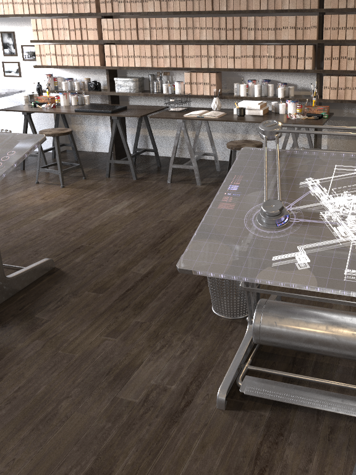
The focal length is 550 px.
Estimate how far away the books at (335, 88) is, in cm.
531.0
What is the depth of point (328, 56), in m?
5.215
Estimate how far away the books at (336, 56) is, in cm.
522.1
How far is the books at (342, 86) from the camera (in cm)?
528.8
